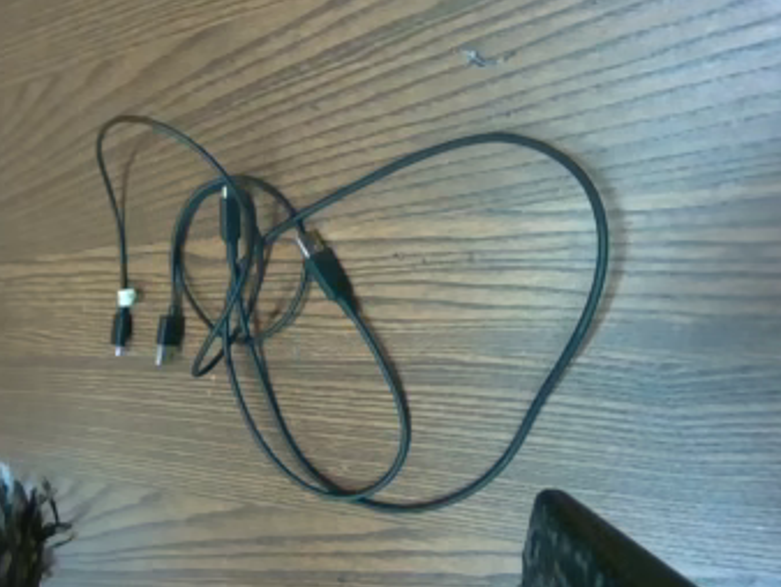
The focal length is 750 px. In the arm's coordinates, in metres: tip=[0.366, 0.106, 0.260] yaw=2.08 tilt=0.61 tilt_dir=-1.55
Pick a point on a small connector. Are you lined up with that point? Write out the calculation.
Small connector: at (324, 266)
Going straight down, the gripper lands at: (627, 253)
Gap right in the image ≈ -0.147 m
Gap up in the image ≈ -0.020 m
Image right, in the arm's axes = (cos(yaw), sin(yaw)) = (cos(2.08), sin(2.08)) = (-0.487, 0.873)
Image up, in the arm's axes = (-sin(yaw), cos(yaw)) = (-0.873, -0.487)
Move = gap right × image right + gap up × image up = -0.147 × (-0.487, 0.873) + (-0.020) × (-0.873, -0.487) = (0.089, -0.119) m
Goal = tip + move = (0.366, 0.106) + (0.089, -0.119) = (0.455, -0.013) m
Length of the move = √(0.089² + (-0.119)²) = 0.149 m
Lined up (within 0.02 m)? 0.149 ≥ 0.02, so no
